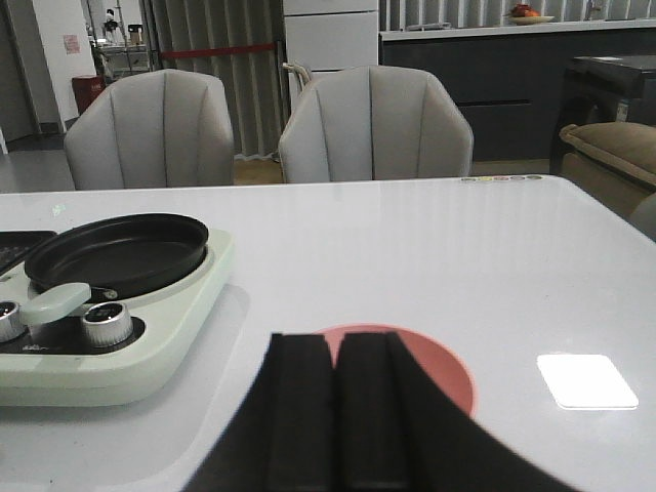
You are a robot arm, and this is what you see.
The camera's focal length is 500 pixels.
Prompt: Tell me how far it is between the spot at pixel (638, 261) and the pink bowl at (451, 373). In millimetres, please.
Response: 349

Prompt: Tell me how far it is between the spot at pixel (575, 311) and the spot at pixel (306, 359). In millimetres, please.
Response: 452

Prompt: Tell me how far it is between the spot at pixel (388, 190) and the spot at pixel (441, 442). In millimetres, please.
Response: 830

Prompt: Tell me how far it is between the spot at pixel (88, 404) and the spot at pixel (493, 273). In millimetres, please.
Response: 412

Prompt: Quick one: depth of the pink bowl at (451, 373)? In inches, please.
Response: 13.1

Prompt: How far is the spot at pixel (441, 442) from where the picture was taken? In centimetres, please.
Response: 7.0

